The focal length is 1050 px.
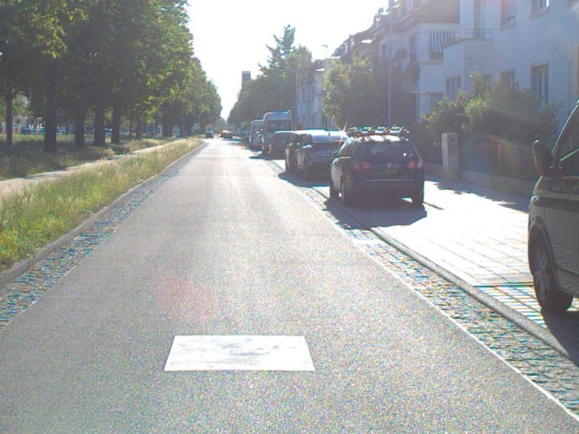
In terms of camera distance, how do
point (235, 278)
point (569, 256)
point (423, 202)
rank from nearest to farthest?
point (569, 256)
point (235, 278)
point (423, 202)

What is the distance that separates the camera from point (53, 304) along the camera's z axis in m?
9.94

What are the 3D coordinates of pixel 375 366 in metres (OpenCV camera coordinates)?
(0.58, 0.96, 7.19)

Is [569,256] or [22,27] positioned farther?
[22,27]

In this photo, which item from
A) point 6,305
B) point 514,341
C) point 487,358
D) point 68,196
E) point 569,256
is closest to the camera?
point 487,358

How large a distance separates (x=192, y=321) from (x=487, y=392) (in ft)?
10.0

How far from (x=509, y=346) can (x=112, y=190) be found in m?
16.8

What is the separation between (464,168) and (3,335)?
24.5 meters

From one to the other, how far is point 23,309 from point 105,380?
10.2 feet

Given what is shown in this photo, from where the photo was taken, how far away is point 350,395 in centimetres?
635

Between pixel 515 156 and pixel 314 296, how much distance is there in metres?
16.9

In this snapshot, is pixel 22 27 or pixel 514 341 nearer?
pixel 514 341

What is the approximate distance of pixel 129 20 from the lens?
50965 mm

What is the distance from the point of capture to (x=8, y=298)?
10265 mm

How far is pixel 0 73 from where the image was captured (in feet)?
125

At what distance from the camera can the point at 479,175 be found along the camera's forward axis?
2918cm

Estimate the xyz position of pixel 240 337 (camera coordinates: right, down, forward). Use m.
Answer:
(-0.38, 0.88, 8.18)

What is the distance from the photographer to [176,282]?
11.3 metres

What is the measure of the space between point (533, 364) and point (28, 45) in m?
33.0

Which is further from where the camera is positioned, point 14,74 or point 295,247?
point 14,74

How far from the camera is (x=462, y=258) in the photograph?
13.7m

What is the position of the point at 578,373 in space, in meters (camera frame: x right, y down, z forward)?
(1.97, 1.01, 7.33)

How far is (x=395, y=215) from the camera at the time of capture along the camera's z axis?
20.4m
